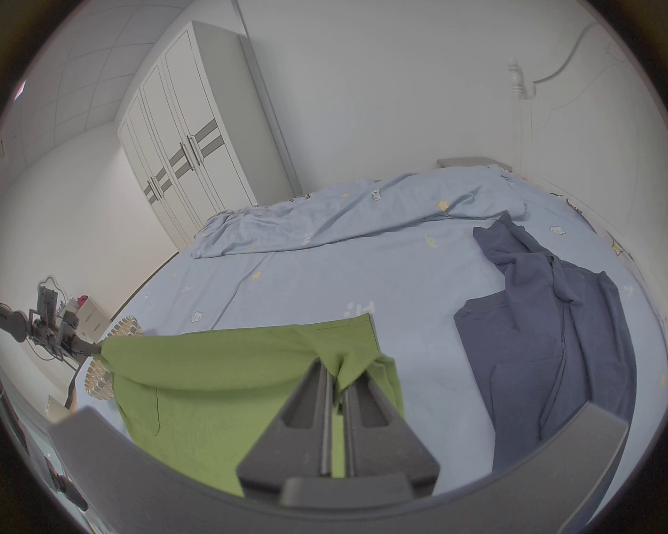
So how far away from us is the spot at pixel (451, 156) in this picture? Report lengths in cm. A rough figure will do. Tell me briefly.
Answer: Somewhere near 102 cm.
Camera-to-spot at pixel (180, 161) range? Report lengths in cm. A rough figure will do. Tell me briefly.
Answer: Close to 101 cm.
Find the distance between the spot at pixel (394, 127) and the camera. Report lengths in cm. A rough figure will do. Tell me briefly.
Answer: It's 102 cm away.
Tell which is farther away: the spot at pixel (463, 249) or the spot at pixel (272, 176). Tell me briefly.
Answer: The more distant is the spot at pixel (272, 176).
